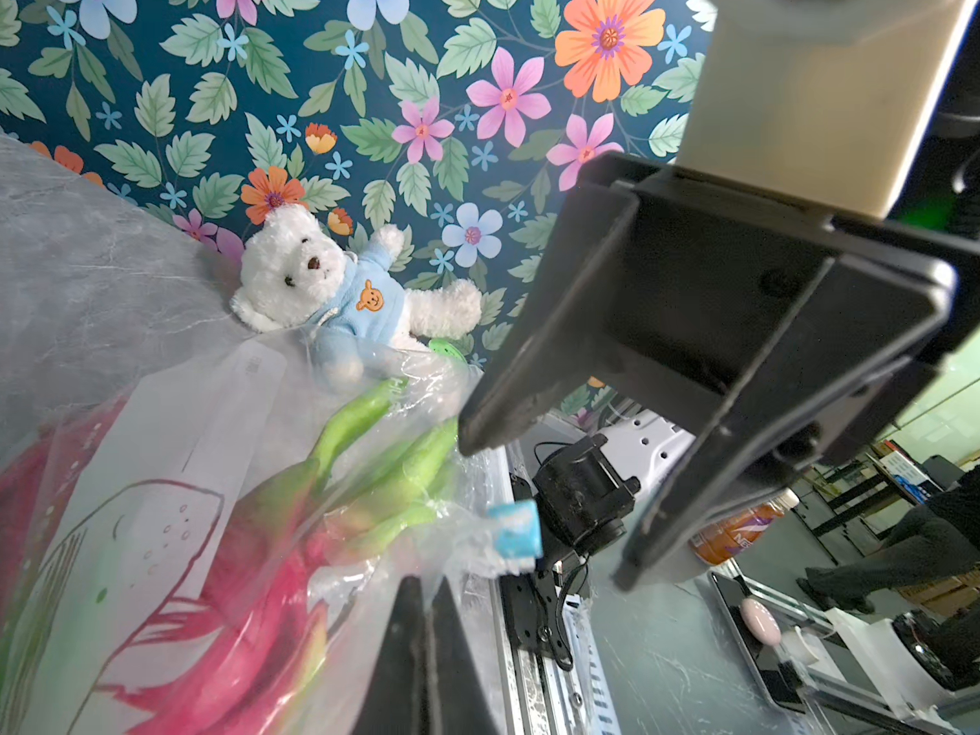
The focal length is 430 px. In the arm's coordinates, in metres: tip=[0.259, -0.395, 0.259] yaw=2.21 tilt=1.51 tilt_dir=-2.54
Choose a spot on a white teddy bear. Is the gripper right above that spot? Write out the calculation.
White teddy bear: pixel (303, 280)
Going straight down, the gripper lands: below the picture
Gap right in the picture ≈ -0.075 m
Gap up in the picture ≈ 0.393 m
Picture right, in the arm's axes = (cos(yaw), sin(yaw)) = (cos(2.21), sin(2.21)) = (-0.597, 0.803)
Picture up, in the arm's axes = (-sin(yaw), cos(yaw)) = (-0.803, -0.597)
Move = gap right × picture right + gap up × picture up = -0.075 × (-0.597, 0.803) + 0.393 × (-0.803, -0.597) = (-0.271, -0.295) m
Target = tip + move = (0.259, -0.395) + (-0.271, -0.295) = (-0.012, -0.690) m
Distance to move = √((-0.271)² + (-0.295)²) = 0.401 m
Lined up (within 0.02 m)? 0.401 ≥ 0.02, so no
